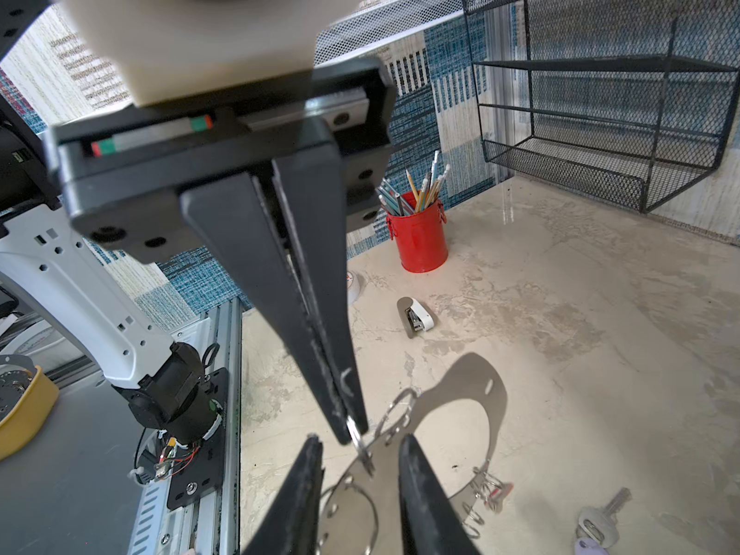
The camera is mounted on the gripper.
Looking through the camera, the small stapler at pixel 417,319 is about 19 inches away.
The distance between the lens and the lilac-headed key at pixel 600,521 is 11 inches.
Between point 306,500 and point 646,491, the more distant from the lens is point 646,491.
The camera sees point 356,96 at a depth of 4 inches.
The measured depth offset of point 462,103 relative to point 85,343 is 15 inches.
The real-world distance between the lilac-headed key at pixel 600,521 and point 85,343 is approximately 20 inches.
